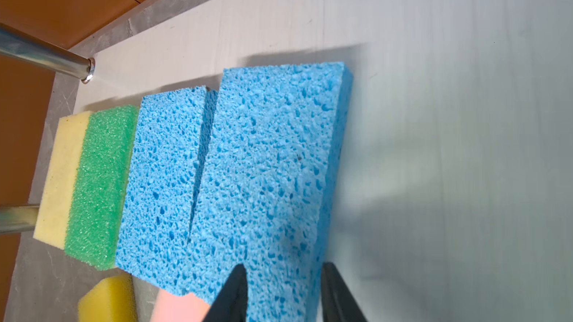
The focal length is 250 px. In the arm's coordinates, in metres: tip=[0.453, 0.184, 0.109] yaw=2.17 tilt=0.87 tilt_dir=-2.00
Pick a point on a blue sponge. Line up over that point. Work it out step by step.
Blue sponge: pixel (271, 170)
Going straight down, the gripper lands at: (296, 268)
Offset right in the picture ≈ -0.013 m
Offset up in the picture ≈ 0.040 m
Picture right, in the arm's axes = (cos(yaw), sin(yaw)) = (cos(2.17), sin(2.17)) = (-0.564, 0.826)
Picture up, in the arm's axes = (-sin(yaw), cos(yaw)) = (-0.826, -0.564)
Move = offset right × picture right + offset up × picture up = -0.013 × (-0.564, 0.826) + 0.040 × (-0.826, -0.564) = (-0.026, -0.033) m
New position = tip + move = (0.453, 0.184) + (-0.026, -0.033) = (0.427, 0.151) m
Distance to move = √((-0.026)² + (-0.033)²) = 0.042 m
Lined up to begin with (within 0.02 m)? 0.042 ≥ 0.02, so no
